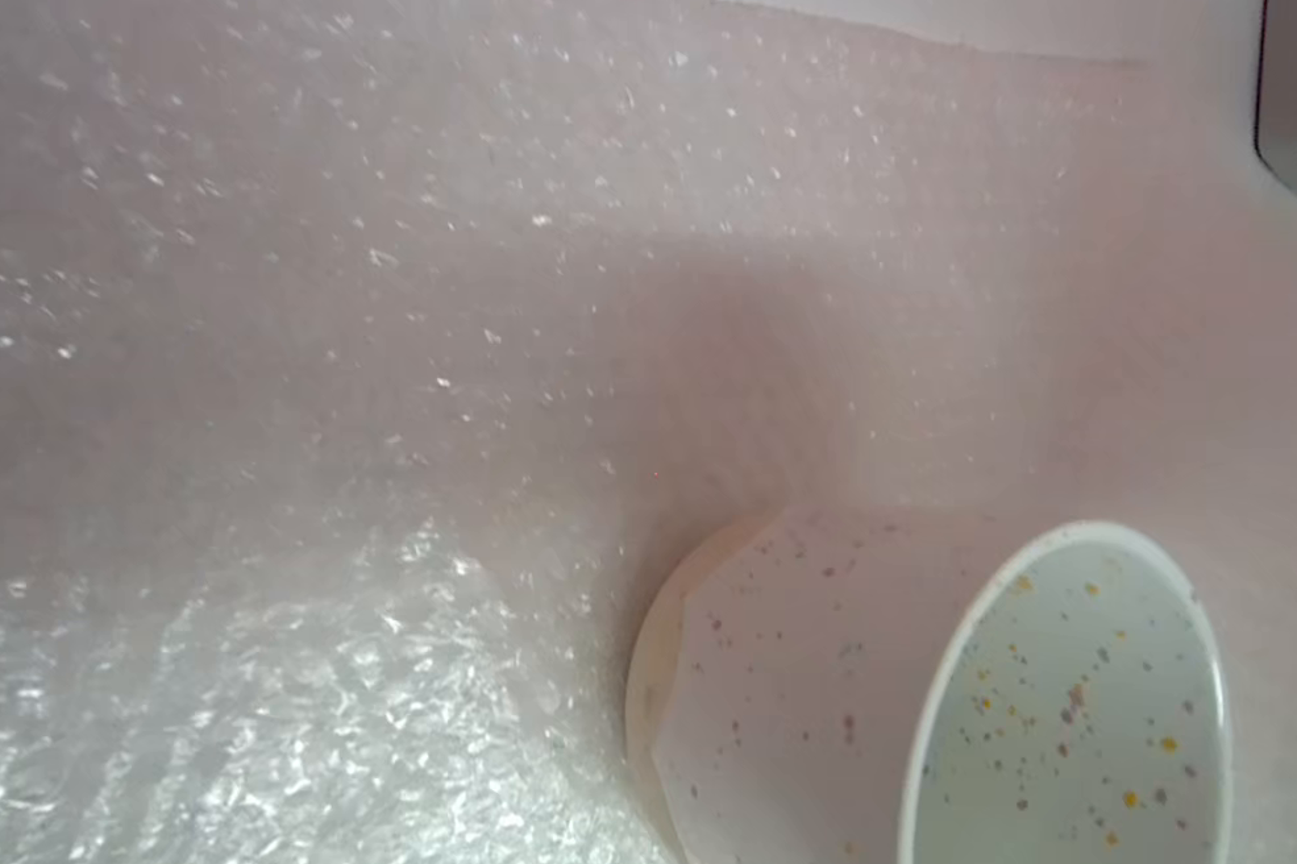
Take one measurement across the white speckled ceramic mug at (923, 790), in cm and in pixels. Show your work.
Real span ≈ 11.3 cm
Opposite edges: (644, 790), (1226, 790)
Apparent span = 1226 - 644 = 582 px
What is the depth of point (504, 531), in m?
0.193
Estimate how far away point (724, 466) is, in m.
0.221
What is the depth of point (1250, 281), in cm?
35.1
